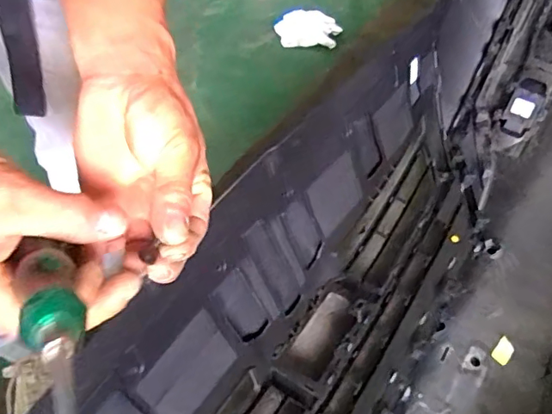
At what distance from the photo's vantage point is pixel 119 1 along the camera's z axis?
334mm

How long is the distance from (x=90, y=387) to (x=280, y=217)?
13.66 inches

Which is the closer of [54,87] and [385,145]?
[54,87]

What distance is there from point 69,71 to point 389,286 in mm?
610

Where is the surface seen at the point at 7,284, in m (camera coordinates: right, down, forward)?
(-0.130, 0.037, 0.257)

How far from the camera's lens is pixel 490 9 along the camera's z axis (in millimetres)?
1089

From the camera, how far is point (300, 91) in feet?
4.55

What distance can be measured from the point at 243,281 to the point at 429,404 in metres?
0.35

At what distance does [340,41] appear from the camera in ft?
4.80

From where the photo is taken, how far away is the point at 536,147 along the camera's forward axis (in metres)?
1.01

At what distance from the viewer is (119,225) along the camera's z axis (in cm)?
29.1

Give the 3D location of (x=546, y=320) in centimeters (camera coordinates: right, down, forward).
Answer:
(47.6, 20.0, 88.4)

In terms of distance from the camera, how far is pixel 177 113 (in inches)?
12.37

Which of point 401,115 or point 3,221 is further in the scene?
point 401,115

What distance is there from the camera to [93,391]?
57.5 cm

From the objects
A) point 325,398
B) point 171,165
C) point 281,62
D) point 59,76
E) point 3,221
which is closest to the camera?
point 3,221

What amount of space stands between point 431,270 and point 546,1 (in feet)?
2.09

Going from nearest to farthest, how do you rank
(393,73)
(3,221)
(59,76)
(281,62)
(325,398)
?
(3,221) < (59,76) < (325,398) < (393,73) < (281,62)

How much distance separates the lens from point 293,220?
2.660 feet

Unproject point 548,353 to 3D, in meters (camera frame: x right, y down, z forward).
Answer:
(0.458, 0.245, 0.845)

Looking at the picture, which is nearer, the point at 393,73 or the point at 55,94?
the point at 55,94

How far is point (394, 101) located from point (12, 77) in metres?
0.65

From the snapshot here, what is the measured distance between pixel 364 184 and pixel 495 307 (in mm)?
317
